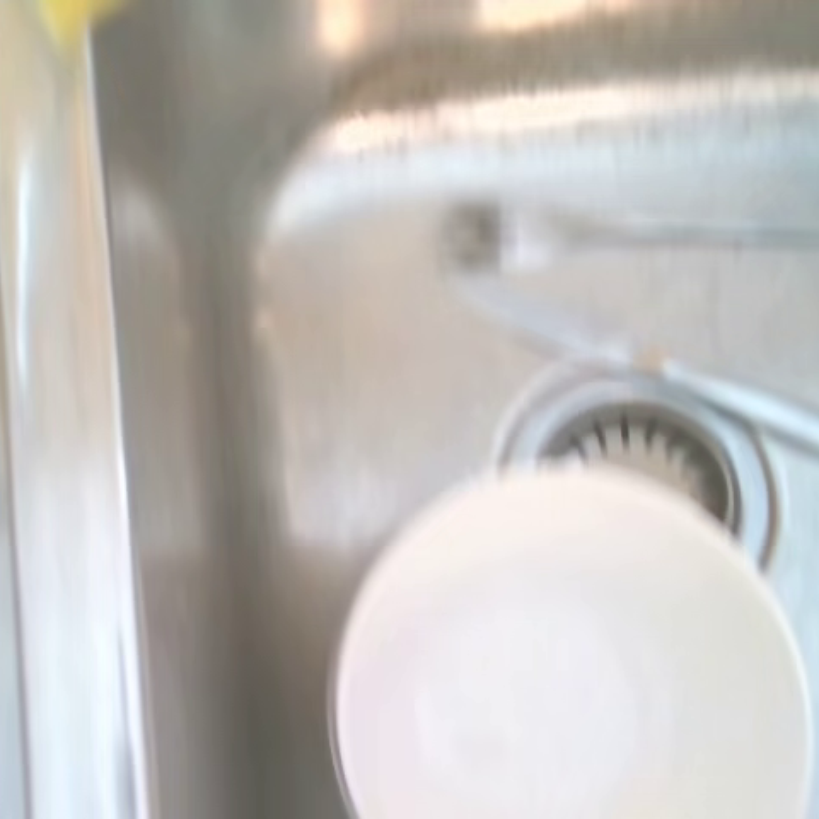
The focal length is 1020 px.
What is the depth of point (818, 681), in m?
0.438
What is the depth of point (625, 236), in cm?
46.5
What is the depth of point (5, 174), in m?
0.266
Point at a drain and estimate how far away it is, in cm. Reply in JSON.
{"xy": [630, 422], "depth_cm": 45.5}
